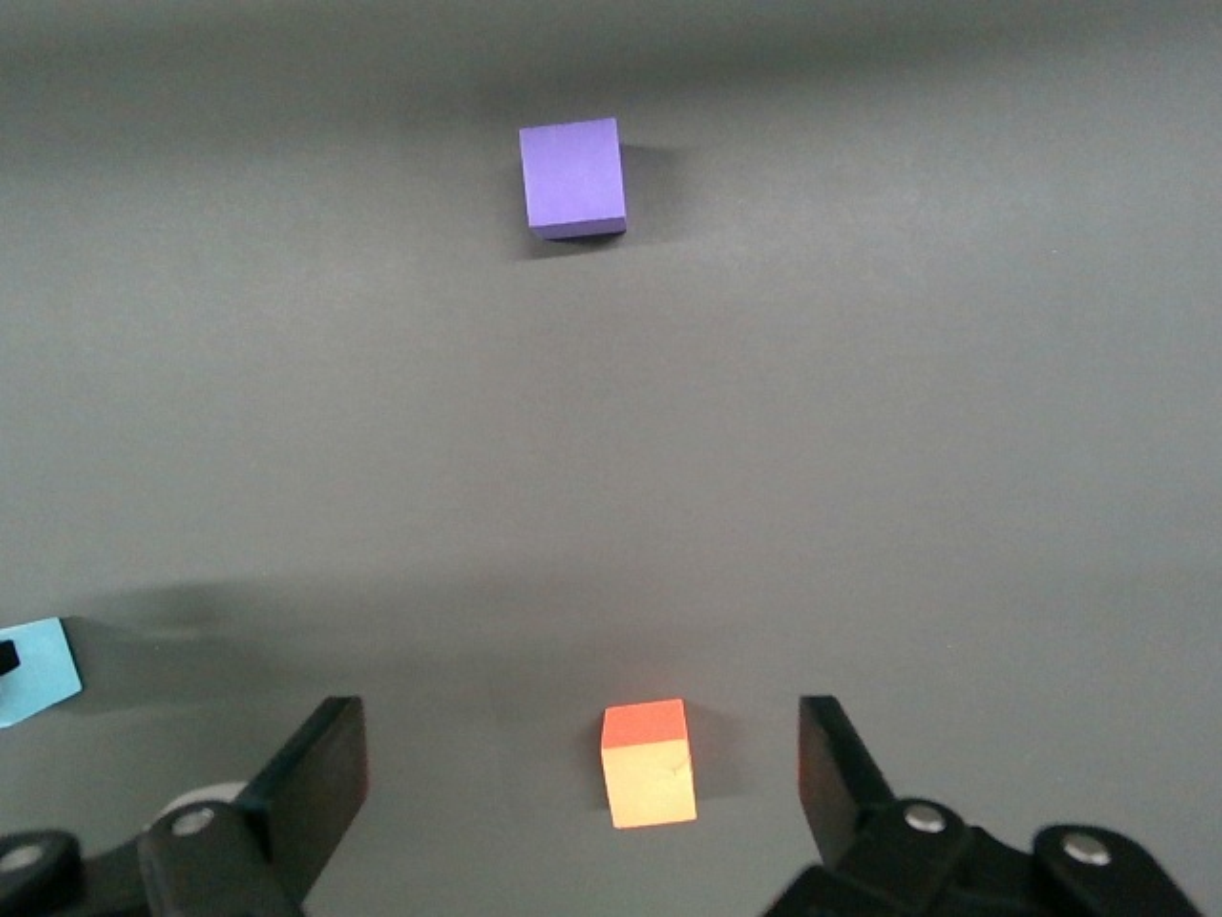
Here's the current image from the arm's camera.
Is the orange block @ 646,767 more than 10 cm wide, edge to edge?
no
How much distance lies between the blue block @ 33,675 and the purple block @ 575,178, point to point?
53.2 cm
Please report the distance between the lens and the orange block @ 646,767.
51.4 cm
Find the distance between the blue block @ 33,675 and the camera.
54.1 cm
what is distance of the purple block @ 575,178 to the camera
45.4 cm
